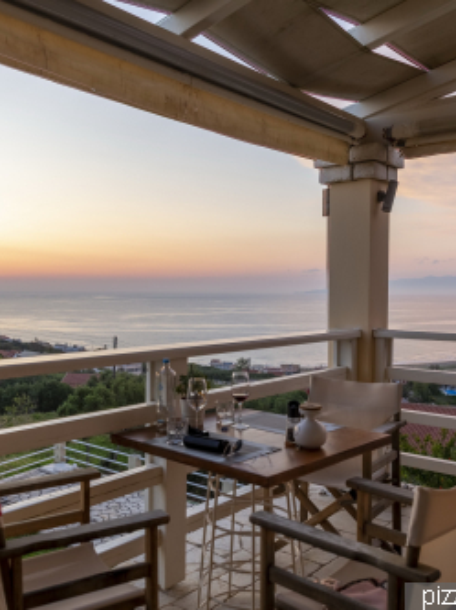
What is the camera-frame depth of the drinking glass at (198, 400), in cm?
254.1
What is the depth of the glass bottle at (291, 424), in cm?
250.4
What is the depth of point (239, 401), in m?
2.693
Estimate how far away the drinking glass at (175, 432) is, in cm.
252.3
